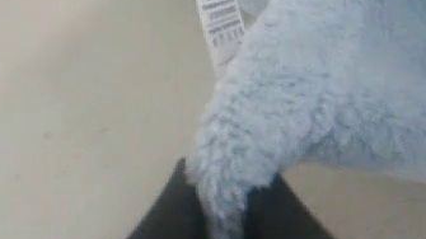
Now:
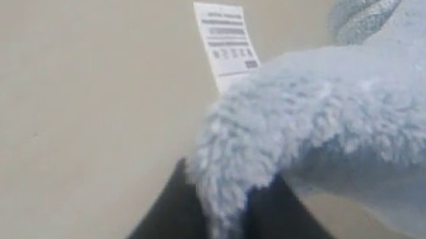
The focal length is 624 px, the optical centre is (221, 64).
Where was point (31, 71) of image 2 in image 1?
out of view
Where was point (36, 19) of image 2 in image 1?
out of view
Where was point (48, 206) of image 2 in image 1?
out of view
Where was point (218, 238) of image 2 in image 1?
moved
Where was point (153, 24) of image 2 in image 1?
out of view
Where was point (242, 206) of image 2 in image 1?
moved
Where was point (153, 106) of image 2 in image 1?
out of view
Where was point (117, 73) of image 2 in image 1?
out of view
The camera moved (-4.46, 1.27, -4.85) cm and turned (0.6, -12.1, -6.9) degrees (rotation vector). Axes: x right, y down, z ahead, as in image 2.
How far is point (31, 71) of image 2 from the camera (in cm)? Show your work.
In image 1: out of view, so can't triangulate
Estimated depth ≈ 44.5 cm
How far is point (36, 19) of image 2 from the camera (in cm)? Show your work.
In image 1: out of view, so can't triangulate
Estimated depth ≈ 46.4 cm
